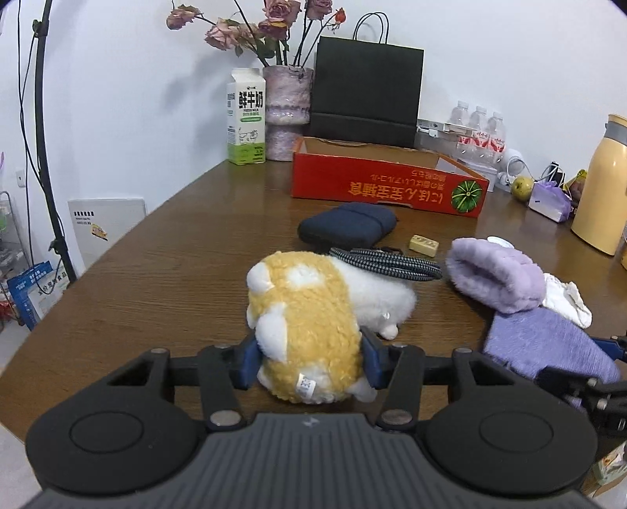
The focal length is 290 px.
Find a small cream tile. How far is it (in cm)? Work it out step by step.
Position in the image: (424, 246)
Edges: (409, 241), (437, 251)
Apparent span = sqrt((437 - 409)^2 + (251 - 241)^2) = 30 px
Real span: about 3.3 cm
Depth = focal length * real span / apparent span = 290 * 3.3 / 30 = 31.9 cm
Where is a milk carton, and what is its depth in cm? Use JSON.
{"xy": [246, 118], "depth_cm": 58.5}
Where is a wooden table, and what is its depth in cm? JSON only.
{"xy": [176, 255], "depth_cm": 28.2}
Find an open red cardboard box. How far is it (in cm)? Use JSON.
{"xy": [388, 188], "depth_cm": 42.7}
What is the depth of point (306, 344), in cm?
11.9
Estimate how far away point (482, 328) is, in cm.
21.1
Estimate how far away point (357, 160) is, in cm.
40.4
